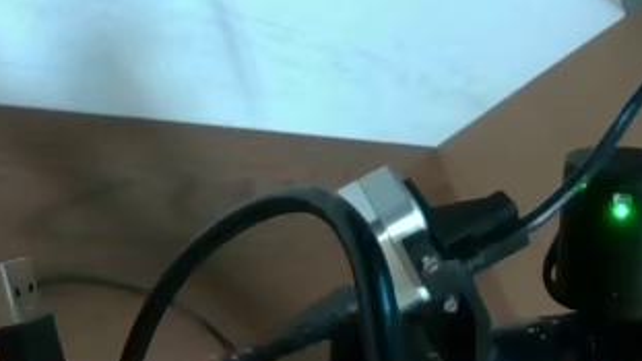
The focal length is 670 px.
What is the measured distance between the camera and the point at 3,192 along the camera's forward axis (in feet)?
1.703

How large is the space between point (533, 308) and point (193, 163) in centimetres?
57.9

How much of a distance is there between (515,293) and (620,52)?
1.270ft

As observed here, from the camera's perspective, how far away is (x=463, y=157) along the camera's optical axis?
105.9 cm

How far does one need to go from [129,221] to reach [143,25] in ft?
0.538

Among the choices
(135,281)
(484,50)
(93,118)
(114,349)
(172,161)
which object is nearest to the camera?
(114,349)

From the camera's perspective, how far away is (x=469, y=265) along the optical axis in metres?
0.225

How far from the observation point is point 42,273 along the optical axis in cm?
50.7

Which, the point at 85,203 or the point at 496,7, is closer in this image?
the point at 85,203

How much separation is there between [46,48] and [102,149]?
0.115 m

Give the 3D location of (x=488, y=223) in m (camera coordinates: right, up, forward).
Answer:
(0.058, -0.015, 0.227)

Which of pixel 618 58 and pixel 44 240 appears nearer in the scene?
pixel 44 240

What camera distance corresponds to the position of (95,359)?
50.0 centimetres

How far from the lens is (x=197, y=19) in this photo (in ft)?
1.822

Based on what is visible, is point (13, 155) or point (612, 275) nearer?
point (612, 275)

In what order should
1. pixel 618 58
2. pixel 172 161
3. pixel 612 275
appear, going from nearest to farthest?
pixel 612 275
pixel 172 161
pixel 618 58

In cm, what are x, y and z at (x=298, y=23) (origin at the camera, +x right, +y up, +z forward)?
(-1.9, 14.2, 61.8)

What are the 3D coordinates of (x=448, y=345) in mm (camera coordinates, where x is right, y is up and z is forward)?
(48, -62, 245)

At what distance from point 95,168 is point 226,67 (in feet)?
0.482

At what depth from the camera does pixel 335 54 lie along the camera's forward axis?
2.277 feet

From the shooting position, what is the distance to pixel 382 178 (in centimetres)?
24.7

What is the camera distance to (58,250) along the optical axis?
1.723 ft

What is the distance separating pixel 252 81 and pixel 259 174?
111 mm
